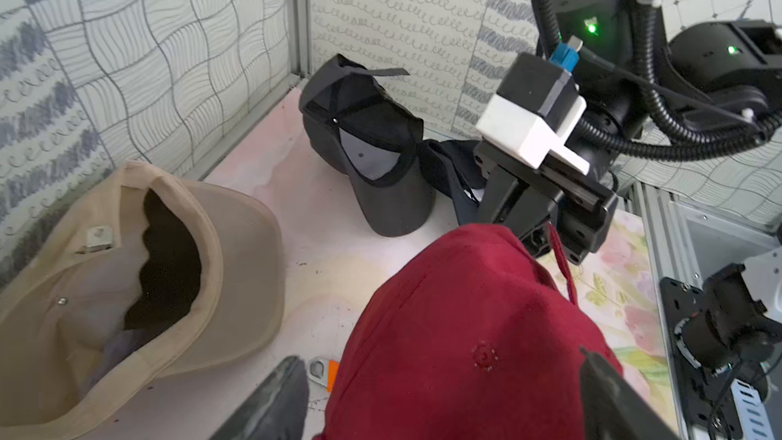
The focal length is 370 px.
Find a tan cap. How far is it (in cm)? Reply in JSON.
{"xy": [91, 303], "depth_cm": 39.6}
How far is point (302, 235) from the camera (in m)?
0.518
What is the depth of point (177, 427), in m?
0.357
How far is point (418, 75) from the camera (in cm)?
74.2
